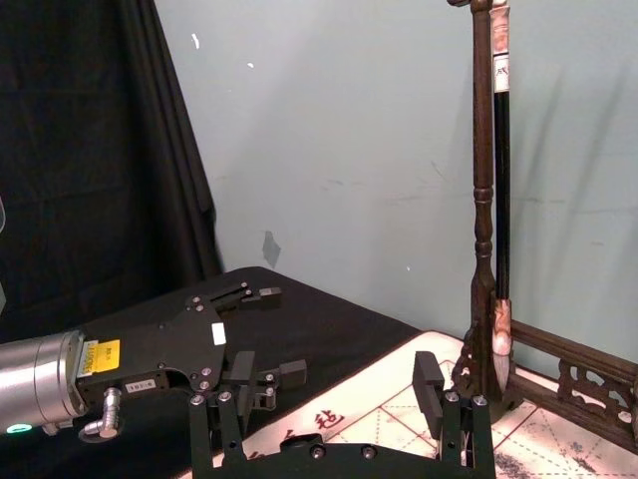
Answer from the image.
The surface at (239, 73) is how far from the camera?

644 mm

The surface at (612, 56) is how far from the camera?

272 mm

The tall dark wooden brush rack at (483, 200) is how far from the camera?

254 mm

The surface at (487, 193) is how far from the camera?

252 mm

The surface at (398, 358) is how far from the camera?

424 mm

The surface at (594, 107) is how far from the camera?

287 mm

